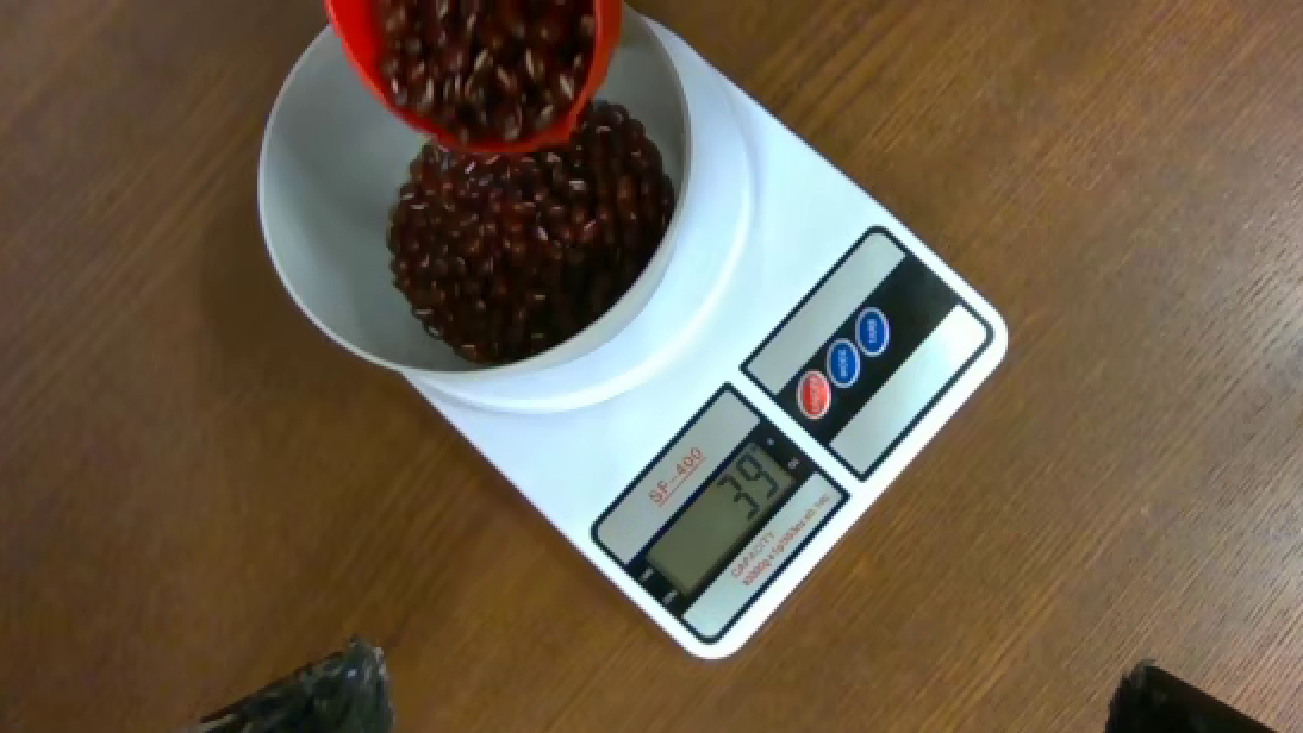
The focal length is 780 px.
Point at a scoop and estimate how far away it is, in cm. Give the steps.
Position in the image: (487, 60)
Opposite edges: (360, 76), (603, 76)
Apparent size = 603 - 360 = 243 px
Real size ≈ 5.1 cm
Distance from the camera = focal length · real size / apparent size = 780 · 5.1 / 243 = 16.4 cm
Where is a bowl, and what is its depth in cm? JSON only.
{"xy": [320, 227], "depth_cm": 22.2}
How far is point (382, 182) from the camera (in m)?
0.245
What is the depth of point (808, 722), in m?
0.260
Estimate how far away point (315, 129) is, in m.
0.222
